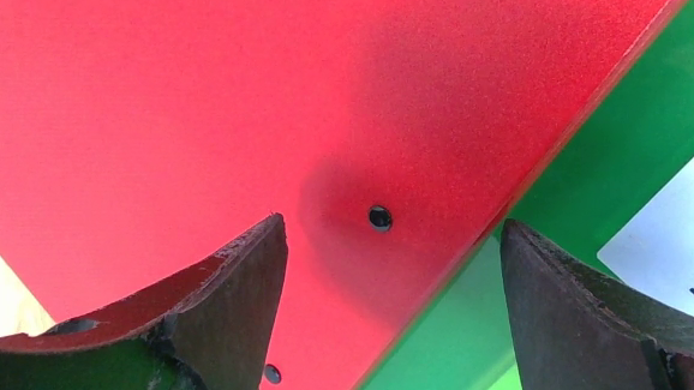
Left or right of the gripper: the red folder @ (316, 47)?
Answer: left
How much further along its pointing direction must the tool tip go to reach the level of the red folder @ (316, 47)?
Answer: 1.4 in
